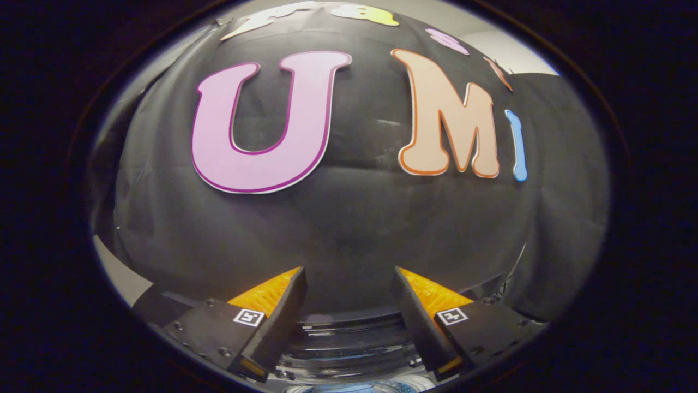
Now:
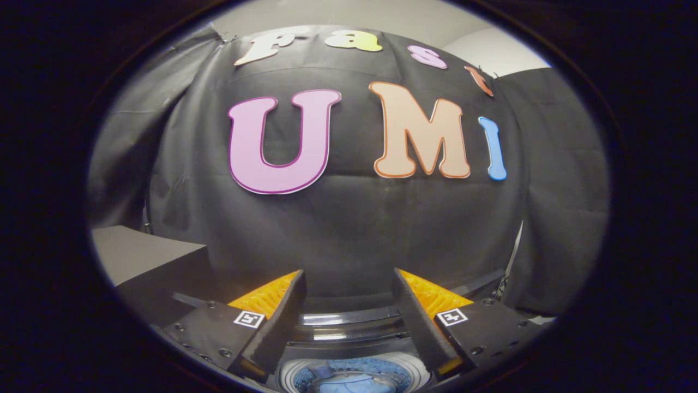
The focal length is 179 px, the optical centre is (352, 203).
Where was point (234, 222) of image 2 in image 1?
[200, 232]
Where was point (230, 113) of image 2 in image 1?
[199, 87]
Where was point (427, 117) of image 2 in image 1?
[461, 99]
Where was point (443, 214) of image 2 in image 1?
[470, 223]
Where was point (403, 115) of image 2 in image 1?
[435, 92]
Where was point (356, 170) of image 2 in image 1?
[370, 160]
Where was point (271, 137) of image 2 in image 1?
[246, 112]
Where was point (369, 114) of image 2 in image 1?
[391, 85]
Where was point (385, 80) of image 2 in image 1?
[409, 50]
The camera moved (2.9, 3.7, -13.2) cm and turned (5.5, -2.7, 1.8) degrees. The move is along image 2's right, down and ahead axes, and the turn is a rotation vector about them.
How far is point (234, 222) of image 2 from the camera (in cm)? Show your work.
In image 1: (200, 232)
Lens distortion: too large to triangulate
Depth by eye ~ 36.5 cm
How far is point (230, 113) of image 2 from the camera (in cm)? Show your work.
In image 1: (199, 87)
Lens distortion: too large to triangulate
Depth by eye ~ 34.2 cm
